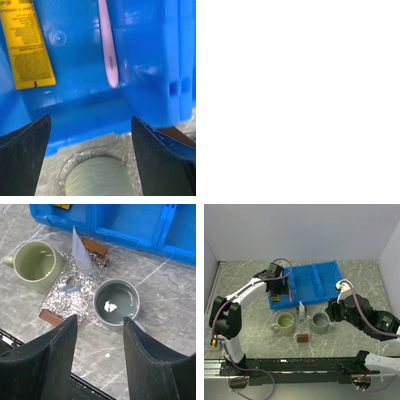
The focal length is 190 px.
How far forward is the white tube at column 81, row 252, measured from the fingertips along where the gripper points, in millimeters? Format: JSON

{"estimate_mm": 189}

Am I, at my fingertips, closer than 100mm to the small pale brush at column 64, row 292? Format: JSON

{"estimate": false}

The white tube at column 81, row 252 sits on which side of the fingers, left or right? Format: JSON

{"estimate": "left"}

